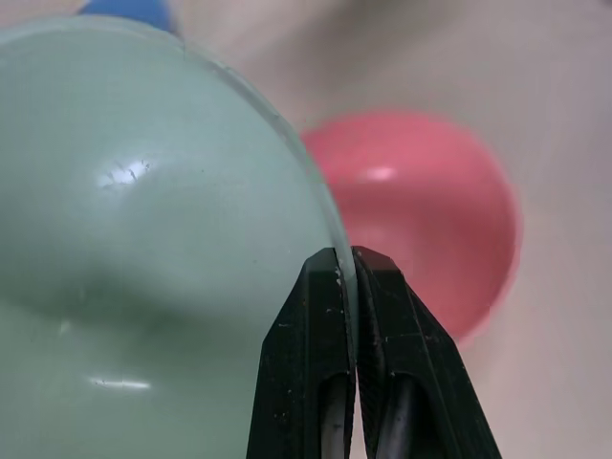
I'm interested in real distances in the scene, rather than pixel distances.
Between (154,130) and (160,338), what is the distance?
2.86 inches

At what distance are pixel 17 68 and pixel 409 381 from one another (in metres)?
0.124

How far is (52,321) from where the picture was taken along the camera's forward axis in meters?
0.137

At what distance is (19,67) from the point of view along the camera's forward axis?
101mm

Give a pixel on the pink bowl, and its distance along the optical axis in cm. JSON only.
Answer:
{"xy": [430, 211], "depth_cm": 20.9}

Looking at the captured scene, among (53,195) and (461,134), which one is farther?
(461,134)

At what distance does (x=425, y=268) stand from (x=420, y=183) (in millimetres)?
48

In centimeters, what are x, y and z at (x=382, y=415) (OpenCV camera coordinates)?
(1.3, 3.2, 6.6)

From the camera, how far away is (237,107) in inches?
3.81

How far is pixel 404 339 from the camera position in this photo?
0.213 feet

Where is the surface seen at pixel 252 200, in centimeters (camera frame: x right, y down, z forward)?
(-1.5, -0.9, 11.1)

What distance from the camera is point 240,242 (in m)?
0.118

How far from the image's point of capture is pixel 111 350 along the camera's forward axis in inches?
5.48

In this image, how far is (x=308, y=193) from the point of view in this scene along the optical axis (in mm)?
92

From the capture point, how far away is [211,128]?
107 mm

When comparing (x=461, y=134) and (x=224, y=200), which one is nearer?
(x=224, y=200)

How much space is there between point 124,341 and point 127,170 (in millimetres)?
63

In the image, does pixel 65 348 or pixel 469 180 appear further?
pixel 469 180
